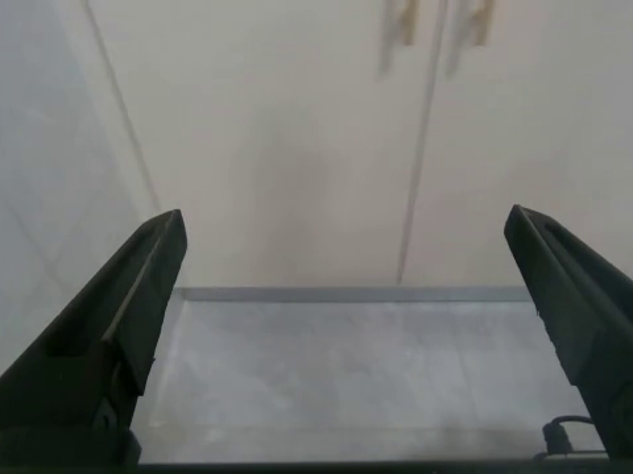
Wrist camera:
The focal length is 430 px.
Length of the straight line joining pixel (x=110, y=220) and pixel (x=268, y=241)? Report lengths in mm. 244 mm
Please tell me the depth of pixel (x=268, y=241) as seen from the camera. Report lengths in mm. 728 mm
Please tell me the depth of pixel (x=503, y=281) as seen from the camera. Report lengths in mm. 799 mm
Report the point-to-point distance between pixel (x=274, y=285) and pixel (x=503, y=281). Report lengths in mm. 424 mm
What's the distance to pixel (x=110, y=220) from the camera position? Report lengths in mm. 618 mm
More than 1000 mm between the camera and pixel (x=274, y=285)? (yes/no) no
